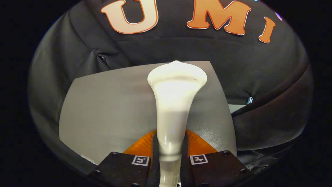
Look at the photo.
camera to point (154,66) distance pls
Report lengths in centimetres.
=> Approx. 22.5 cm.
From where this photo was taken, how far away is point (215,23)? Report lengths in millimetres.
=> Approx. 309 mm.
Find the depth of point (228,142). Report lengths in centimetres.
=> Approx. 12.0 cm.
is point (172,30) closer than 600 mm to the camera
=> Yep.
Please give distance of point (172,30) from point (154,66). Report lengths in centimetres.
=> Approx. 38.2 cm.
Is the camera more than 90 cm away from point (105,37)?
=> Nope.
